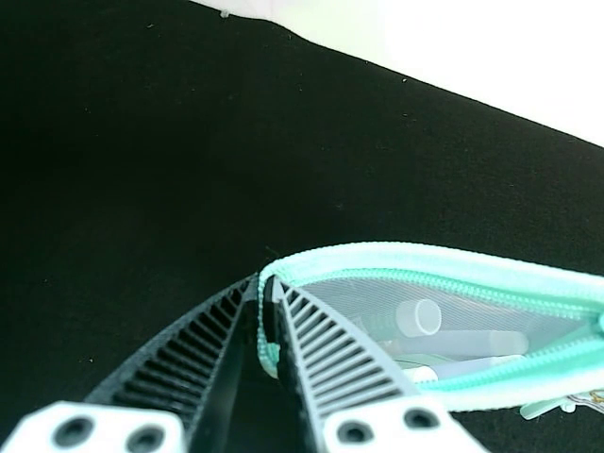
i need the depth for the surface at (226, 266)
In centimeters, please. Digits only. 27.8
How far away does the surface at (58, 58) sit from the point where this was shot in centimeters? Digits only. 29.2
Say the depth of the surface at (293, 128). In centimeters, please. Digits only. 29.9
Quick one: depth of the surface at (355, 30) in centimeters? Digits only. 31.6
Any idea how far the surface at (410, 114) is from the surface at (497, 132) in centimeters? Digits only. 6.5
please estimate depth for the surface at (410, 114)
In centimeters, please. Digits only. 30.6
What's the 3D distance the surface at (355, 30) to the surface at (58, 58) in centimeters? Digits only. 21.0
